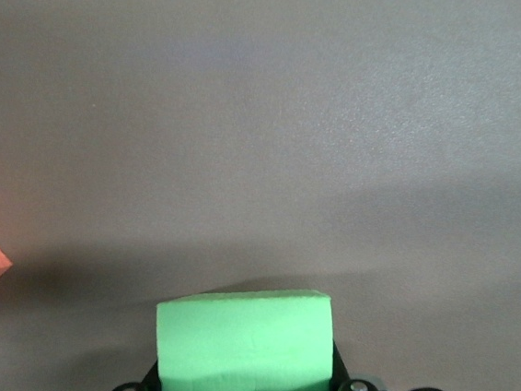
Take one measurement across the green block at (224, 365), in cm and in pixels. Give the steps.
Real size ≈ 5.7 cm
Opposite edges: (158, 365), (331, 365)
Apparent size = 331 - 158 = 173 px
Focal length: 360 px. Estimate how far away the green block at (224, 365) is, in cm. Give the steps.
Distance = focal length · real size / apparent size = 360 · 5.7 / 173 = 11.9 cm
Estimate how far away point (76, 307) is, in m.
0.176
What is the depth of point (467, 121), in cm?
17.0
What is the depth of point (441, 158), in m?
0.172
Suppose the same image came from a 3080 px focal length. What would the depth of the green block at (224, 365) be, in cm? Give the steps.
Distance = focal length · real size / apparent size = 3080 · 5.7 / 173 = 101.5 cm
